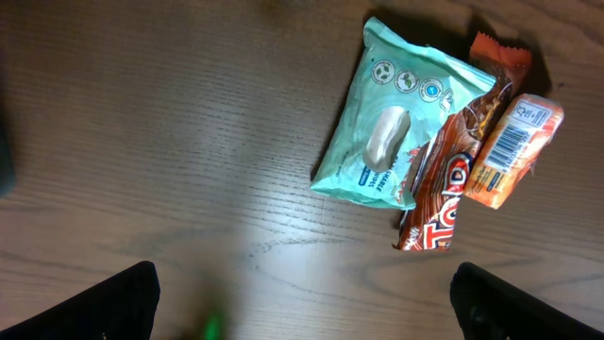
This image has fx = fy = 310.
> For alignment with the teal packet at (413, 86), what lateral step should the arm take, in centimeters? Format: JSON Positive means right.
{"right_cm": 6}
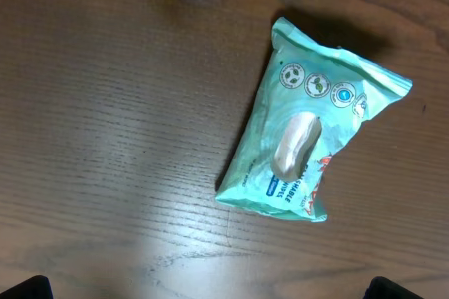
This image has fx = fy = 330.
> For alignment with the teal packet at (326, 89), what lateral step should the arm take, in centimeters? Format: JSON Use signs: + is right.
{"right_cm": 7}
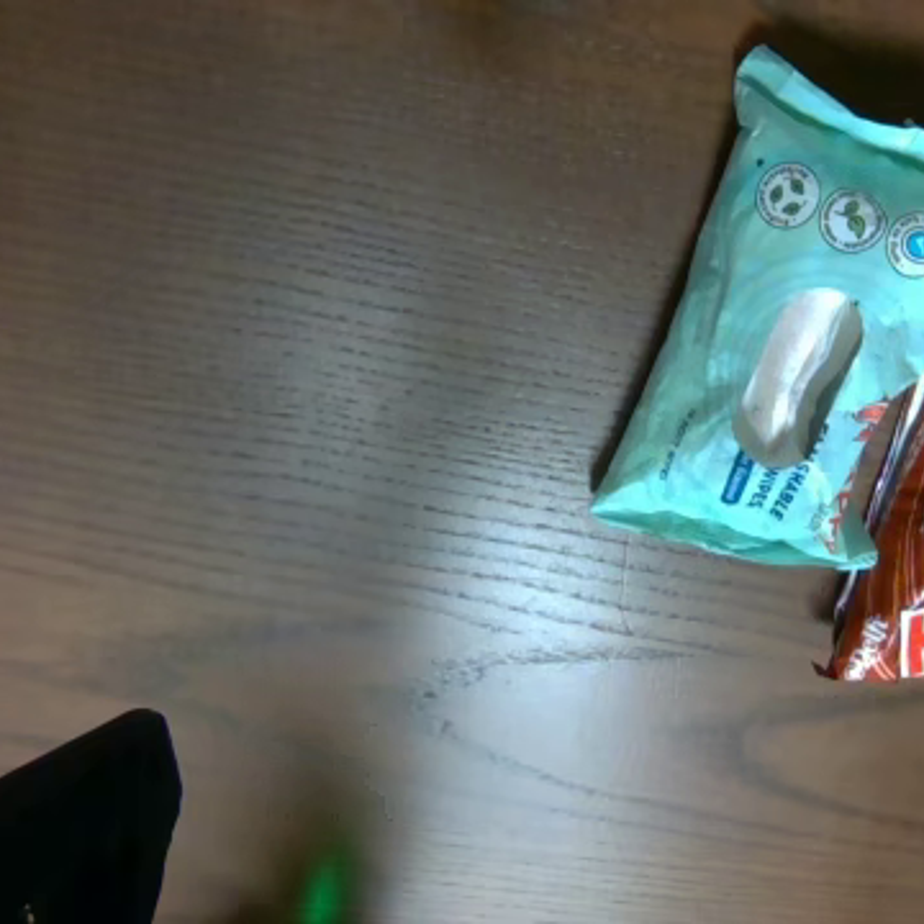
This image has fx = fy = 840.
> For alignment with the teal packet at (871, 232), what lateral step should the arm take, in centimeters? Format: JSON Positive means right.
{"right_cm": 6}
